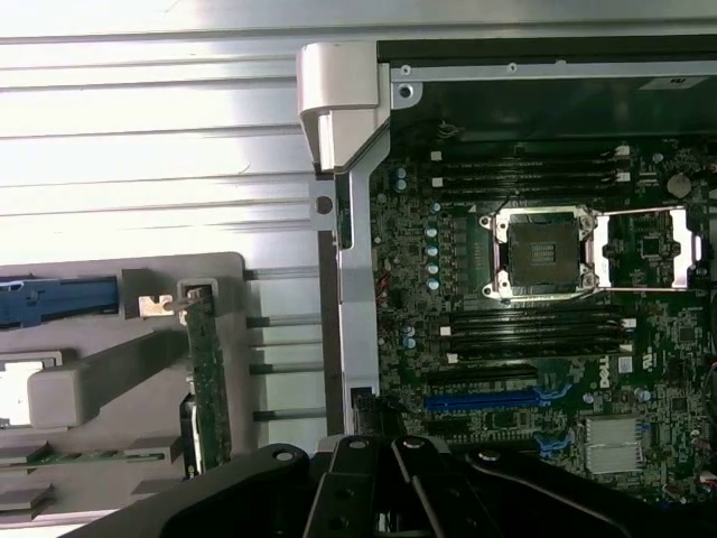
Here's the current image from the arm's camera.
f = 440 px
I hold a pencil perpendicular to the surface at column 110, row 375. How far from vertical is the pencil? About 81 degrees
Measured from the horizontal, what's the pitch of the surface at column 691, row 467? About 0 degrees
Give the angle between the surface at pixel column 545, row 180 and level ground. About 2 degrees
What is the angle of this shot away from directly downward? About 2 degrees
